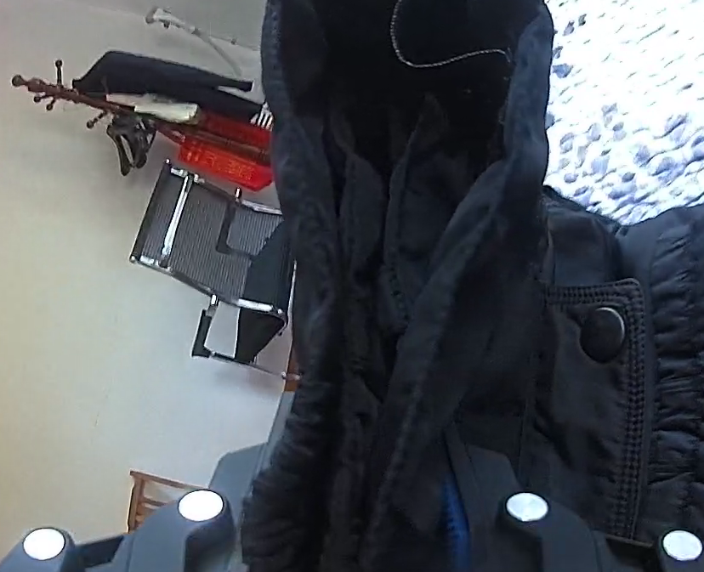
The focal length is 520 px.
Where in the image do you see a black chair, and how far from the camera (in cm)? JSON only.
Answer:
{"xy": [226, 252], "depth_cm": 192.0}

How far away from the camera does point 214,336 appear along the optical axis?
1969mm

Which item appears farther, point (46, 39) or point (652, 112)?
point (46, 39)

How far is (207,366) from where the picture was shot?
7.369 ft

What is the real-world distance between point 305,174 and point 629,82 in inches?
16.20

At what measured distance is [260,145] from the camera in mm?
2230

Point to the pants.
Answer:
[405, 252]

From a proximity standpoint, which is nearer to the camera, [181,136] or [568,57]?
[568,57]

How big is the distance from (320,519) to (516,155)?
0.070m

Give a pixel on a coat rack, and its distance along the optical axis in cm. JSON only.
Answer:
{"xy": [124, 116], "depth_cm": 199.9}

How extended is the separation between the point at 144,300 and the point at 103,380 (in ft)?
1.329

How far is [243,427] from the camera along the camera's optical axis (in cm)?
226.0

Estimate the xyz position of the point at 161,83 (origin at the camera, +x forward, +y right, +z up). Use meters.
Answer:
(1.925, -0.784, 0.824)

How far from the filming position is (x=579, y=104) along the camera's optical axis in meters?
0.442

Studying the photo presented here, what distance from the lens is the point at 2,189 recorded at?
6.680 ft

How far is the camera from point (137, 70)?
187.1 centimetres

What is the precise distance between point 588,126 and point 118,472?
227.4 centimetres

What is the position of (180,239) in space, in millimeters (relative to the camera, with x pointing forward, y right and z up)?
(1673, -571, 155)

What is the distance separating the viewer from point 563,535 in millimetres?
69
